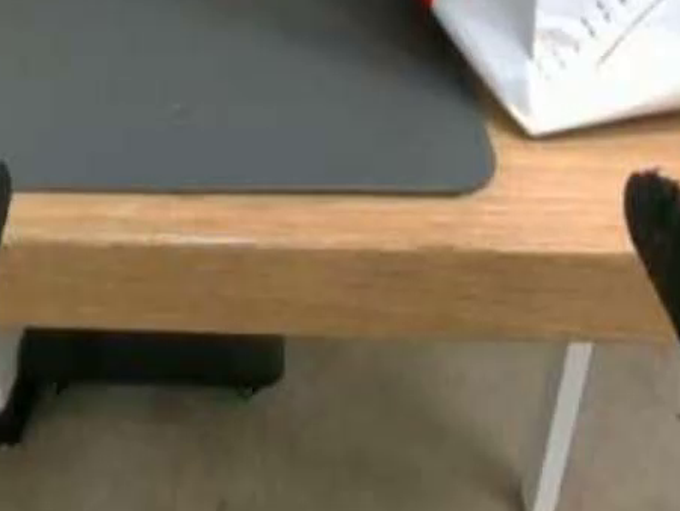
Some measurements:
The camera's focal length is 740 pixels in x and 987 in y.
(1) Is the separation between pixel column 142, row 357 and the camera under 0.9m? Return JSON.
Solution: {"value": false}
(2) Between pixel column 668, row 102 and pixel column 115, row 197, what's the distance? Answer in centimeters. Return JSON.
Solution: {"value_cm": 17.9}
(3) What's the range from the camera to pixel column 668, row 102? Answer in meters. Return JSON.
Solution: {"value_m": 0.248}
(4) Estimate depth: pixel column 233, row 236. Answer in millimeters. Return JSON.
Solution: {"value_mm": 210}
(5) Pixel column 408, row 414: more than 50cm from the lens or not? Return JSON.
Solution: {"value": true}
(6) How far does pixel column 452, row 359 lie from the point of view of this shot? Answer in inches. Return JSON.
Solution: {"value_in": 52.6}
